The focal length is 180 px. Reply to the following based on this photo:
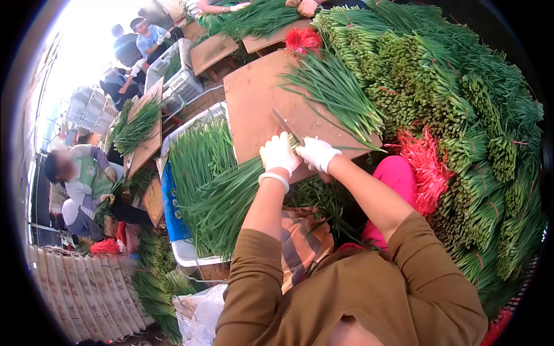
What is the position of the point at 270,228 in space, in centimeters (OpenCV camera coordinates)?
(-2.5, 10.4, 32.7)

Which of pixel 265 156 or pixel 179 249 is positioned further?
pixel 179 249

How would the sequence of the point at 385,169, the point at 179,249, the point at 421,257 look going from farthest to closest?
the point at 179,249
the point at 385,169
the point at 421,257

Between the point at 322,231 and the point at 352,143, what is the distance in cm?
29.4

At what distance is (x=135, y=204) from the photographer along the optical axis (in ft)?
3.54

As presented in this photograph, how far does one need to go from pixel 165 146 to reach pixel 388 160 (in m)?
1.00

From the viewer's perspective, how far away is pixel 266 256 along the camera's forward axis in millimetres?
281

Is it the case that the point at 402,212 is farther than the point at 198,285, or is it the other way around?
the point at 198,285

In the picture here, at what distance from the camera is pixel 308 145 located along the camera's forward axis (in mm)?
423

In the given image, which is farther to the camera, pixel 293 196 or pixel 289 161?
pixel 293 196

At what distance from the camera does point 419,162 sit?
351mm

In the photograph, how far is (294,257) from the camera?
1.457 feet

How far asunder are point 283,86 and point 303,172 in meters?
0.33

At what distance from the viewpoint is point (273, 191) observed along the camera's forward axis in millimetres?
379

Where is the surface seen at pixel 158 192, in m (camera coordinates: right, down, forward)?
(-0.746, 0.112, 0.862)

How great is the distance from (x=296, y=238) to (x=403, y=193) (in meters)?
0.31

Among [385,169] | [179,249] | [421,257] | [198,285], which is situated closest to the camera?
[421,257]

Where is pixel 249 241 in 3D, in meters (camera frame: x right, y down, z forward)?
(-0.059, 0.120, 0.295)

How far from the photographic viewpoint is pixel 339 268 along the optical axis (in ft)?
0.86

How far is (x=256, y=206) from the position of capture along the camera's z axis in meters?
0.35

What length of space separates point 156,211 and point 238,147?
0.72 m

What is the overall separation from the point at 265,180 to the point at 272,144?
12.2cm

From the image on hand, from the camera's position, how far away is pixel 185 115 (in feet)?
4.30
